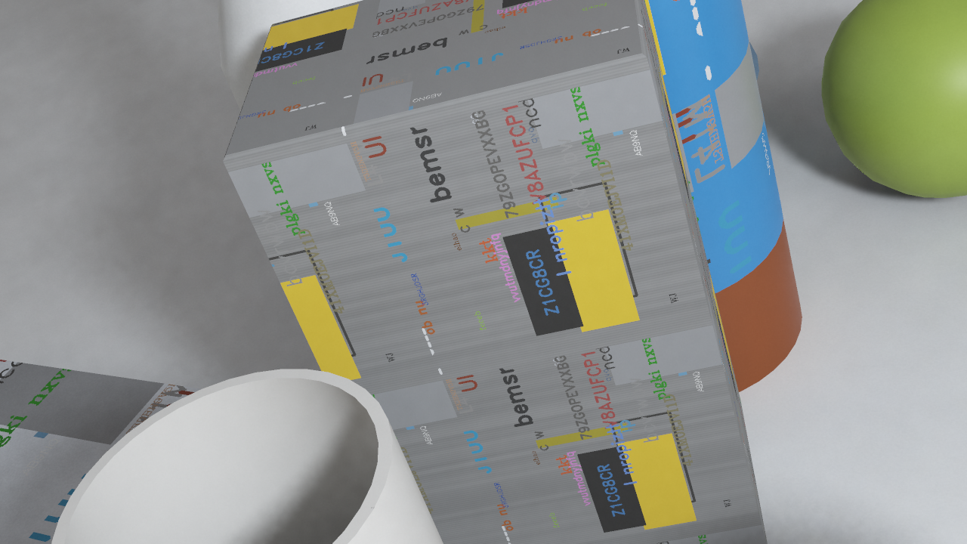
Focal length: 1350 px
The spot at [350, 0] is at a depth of 362 mm.
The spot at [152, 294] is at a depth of 571 mm.
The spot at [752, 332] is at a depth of 412 mm.
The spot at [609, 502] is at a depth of 351 mm.
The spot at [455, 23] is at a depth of 313 mm.
